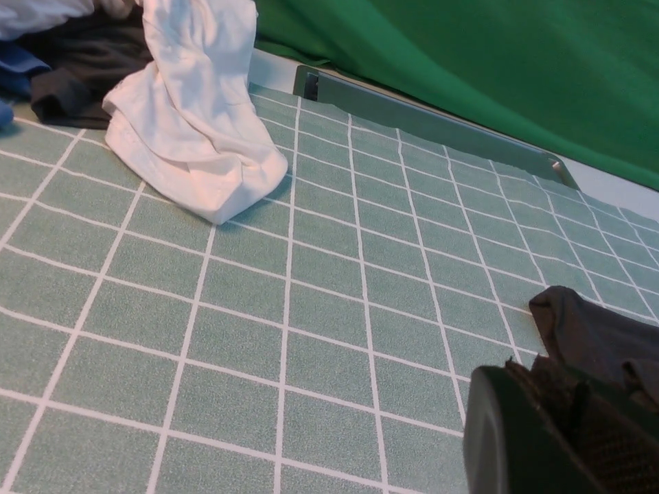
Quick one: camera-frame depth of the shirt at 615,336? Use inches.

In this image, the depth of the shirt at 615,336 is roughly 16.9 inches.

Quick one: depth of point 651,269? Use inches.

In this image, the depth of point 651,269 is roughly 21.3 inches.

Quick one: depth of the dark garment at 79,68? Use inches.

In this image, the depth of the dark garment at 79,68 is roughly 15.2 inches.

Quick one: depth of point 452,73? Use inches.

In this image, the depth of point 452,73 is roughly 25.0 inches.

